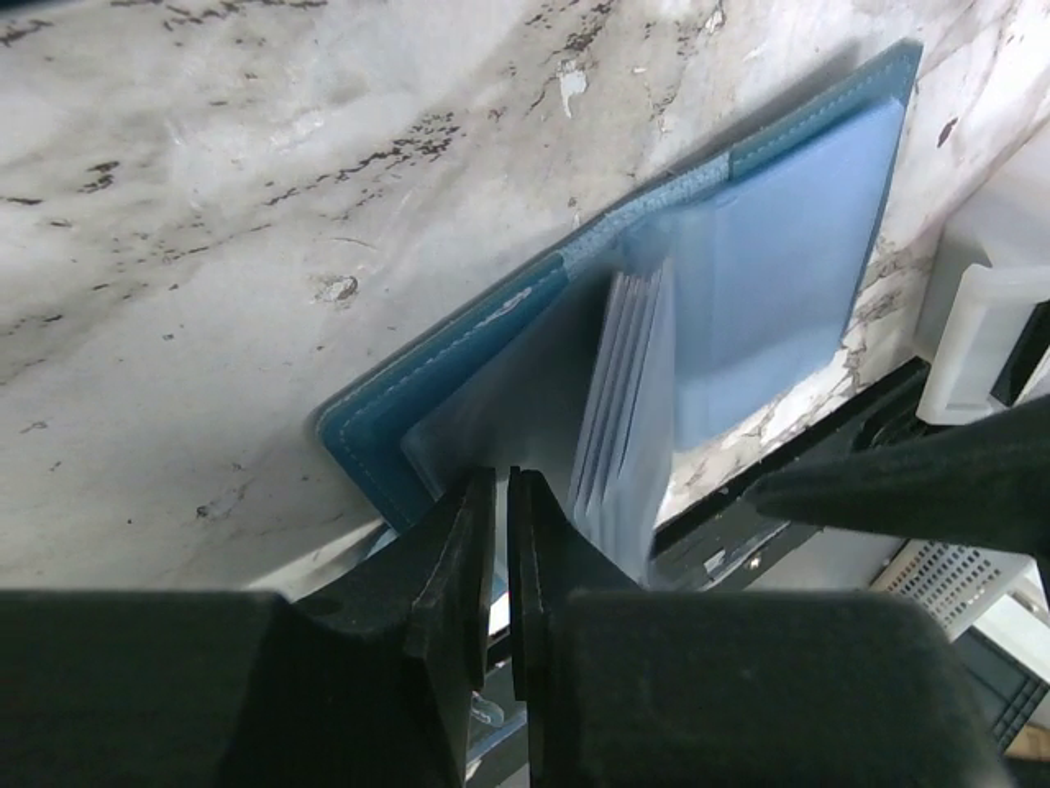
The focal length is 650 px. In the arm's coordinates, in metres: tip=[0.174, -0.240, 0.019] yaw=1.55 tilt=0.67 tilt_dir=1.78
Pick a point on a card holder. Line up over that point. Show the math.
Card holder: at (381, 430)
Where the gripper would land: (501, 483)
Offset right in the picture ≈ -0.023 m
Offset up in the picture ≈ 0.026 m
Picture right, in the arm's axes = (cos(yaw), sin(yaw)) = (cos(1.55), sin(1.55)) = (0.021, 1.000)
Picture up, in the arm's axes = (-sin(yaw), cos(yaw)) = (-1.000, 0.021)
Move = offset right * picture right + offset up * picture up = -0.023 * (0.021, 1.000) + 0.026 * (-1.000, 0.021) = (-0.026, -0.022) m
Target = tip + move = (0.174, -0.240) + (-0.026, -0.022) = (0.148, -0.262) m
Distance to move = sqrt((-0.026)^2 + (-0.022)^2) = 0.034 m
Lined up already (within 0.02 m)? 0.034 >= 0.02, so no
